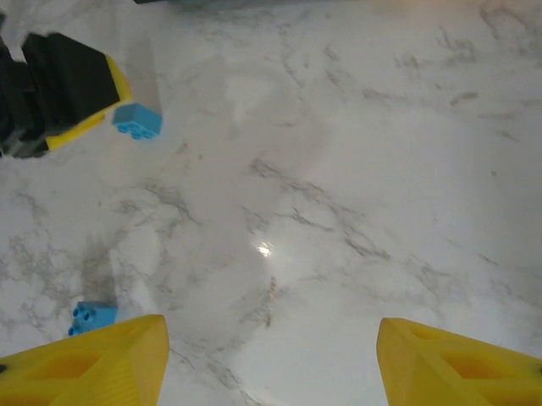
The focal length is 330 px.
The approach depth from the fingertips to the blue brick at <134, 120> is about 235 mm.
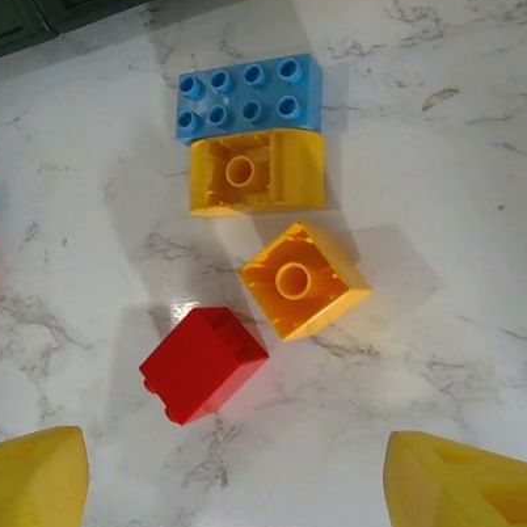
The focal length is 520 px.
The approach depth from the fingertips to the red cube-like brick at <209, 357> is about 102 mm.
